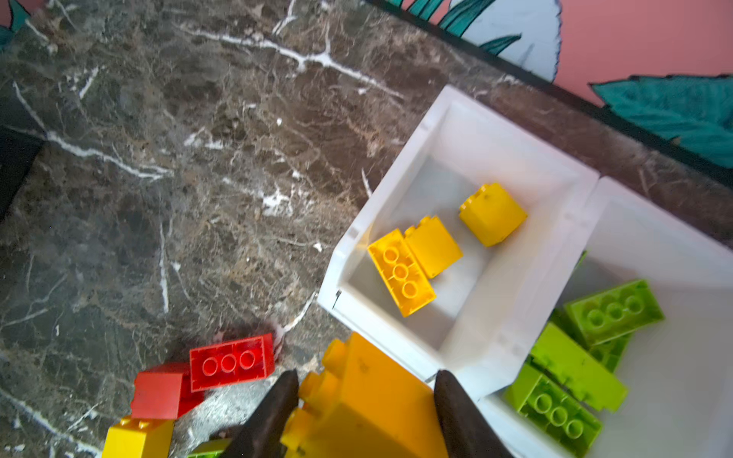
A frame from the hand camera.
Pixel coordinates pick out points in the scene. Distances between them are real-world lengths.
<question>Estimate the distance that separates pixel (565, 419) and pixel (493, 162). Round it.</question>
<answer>Roughly 19 centimetres in a straight line.</answer>
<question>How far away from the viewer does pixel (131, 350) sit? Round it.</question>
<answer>Pixel (131, 350) sits about 24 centimetres away.</answer>
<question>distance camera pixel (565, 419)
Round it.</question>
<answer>Roughly 19 centimetres.</answer>
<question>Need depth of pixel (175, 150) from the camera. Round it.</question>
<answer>28 centimetres or so.</answer>
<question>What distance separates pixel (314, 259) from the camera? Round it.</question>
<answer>Its depth is about 25 centimetres.</answer>
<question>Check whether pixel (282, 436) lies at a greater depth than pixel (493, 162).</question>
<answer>no</answer>
